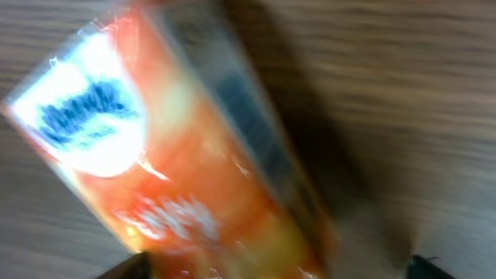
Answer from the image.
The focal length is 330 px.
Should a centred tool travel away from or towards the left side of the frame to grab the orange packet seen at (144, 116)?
towards

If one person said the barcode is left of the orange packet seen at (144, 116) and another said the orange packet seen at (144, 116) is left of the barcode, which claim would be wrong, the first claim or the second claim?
the first claim

